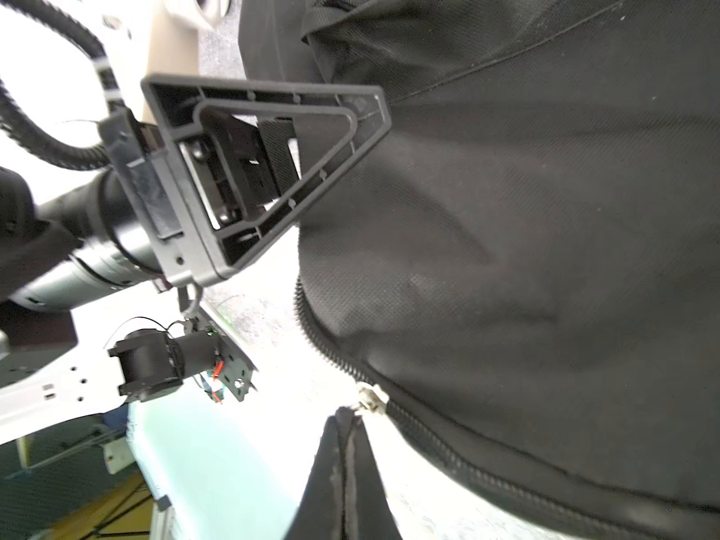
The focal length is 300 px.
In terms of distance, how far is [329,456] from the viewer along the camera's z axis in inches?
3.06

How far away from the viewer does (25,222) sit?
4.51 inches

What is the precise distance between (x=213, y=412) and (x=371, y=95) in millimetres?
586

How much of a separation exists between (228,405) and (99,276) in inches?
16.98

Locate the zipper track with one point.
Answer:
(456, 460)

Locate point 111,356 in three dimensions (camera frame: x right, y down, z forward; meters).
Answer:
(-0.331, 0.107, 0.382)

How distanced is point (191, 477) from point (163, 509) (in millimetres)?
193

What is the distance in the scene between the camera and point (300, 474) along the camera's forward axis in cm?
41.6

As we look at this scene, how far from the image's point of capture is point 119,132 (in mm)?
101

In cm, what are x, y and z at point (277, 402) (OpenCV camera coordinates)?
(-11.8, 17.5, 42.8)

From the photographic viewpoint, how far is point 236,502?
0.526m

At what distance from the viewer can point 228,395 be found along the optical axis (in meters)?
0.505

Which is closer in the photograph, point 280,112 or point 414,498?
point 280,112

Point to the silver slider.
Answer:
[368, 390]

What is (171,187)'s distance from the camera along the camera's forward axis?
0.344ft

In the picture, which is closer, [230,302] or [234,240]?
[234,240]

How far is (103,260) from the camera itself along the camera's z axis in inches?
5.32

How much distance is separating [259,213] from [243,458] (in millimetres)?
509

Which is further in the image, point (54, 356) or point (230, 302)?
point (230, 302)
